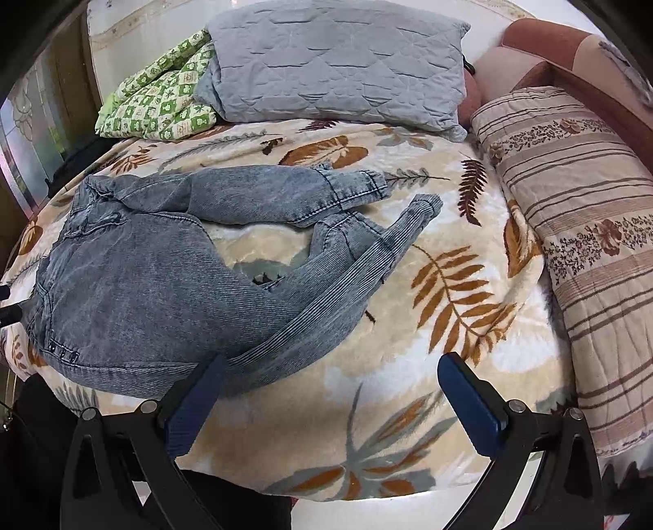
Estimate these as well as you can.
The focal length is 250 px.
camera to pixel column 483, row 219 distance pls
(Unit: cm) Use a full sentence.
Seen from the camera, pixel column 483, row 219 lies at a depth of 30.4 cm.
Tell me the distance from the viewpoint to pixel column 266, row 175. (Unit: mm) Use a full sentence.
Pixel column 266, row 175 lies at roughly 264 mm from the camera.
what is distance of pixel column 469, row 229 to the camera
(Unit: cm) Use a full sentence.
Pixel column 469, row 229 is at a depth of 29.1 cm.
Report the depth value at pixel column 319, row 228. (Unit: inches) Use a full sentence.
The estimated depth of pixel column 319, row 228 from the camera is 9.7 in.
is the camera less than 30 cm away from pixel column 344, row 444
yes
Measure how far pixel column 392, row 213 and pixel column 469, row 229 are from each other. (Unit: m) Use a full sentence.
The distance from pixel column 392, row 213 to pixel column 469, row 229 is 0.108 m.
